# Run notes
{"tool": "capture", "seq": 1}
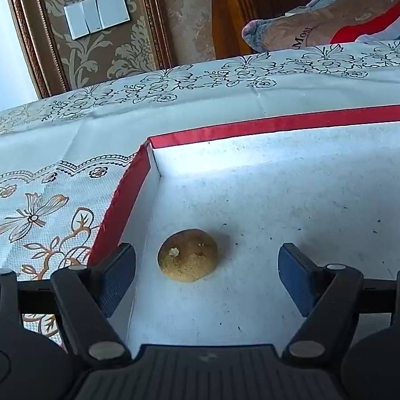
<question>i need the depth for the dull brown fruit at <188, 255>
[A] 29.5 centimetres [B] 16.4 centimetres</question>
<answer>B</answer>
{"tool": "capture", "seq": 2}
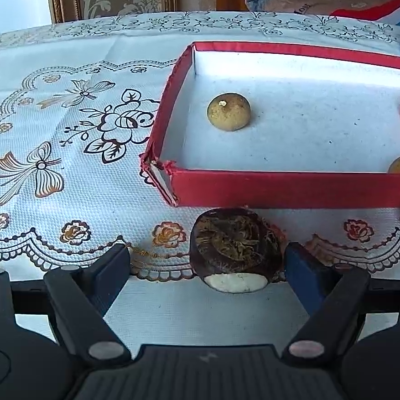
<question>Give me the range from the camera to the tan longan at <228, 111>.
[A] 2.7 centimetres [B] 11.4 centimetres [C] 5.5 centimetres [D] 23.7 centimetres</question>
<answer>D</answer>
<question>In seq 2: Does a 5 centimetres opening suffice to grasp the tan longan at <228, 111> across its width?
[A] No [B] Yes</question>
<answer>B</answer>
